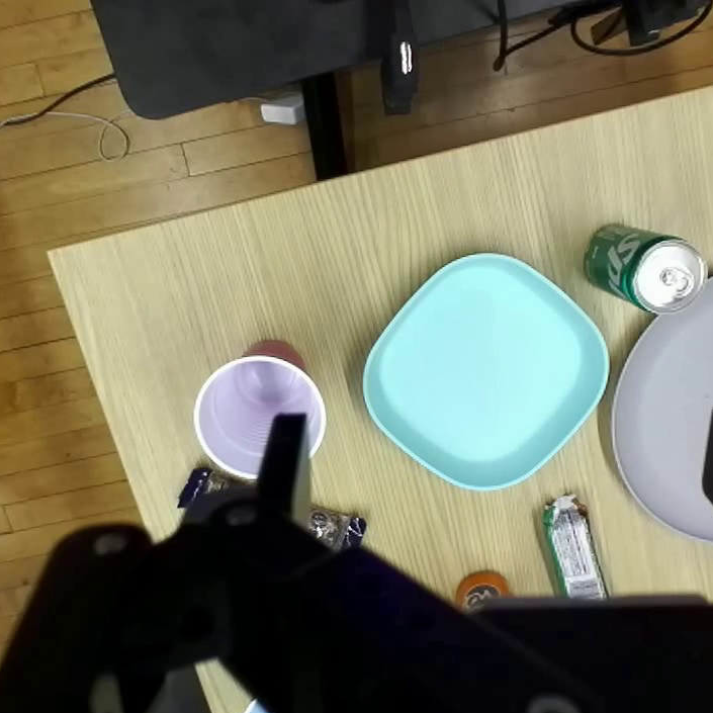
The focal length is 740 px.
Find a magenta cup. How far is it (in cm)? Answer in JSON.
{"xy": [246, 398], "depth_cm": 63.8}
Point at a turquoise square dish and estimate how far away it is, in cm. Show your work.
Pixel: (487, 369)
Edges: (414, 459), (558, 286)
Apparent size = sqrt((558 - 414)^2 + (459 - 286)^2) = 225 px
Actual size: about 19.3 cm
Distance from the camera = focal length * actual size / apparent size = 740 * 19.3 / 225 = 63.5 cm
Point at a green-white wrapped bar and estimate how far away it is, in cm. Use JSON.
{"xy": [576, 551], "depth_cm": 67.4}
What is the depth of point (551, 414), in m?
0.66
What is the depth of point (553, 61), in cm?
128.3
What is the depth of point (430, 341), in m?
0.64
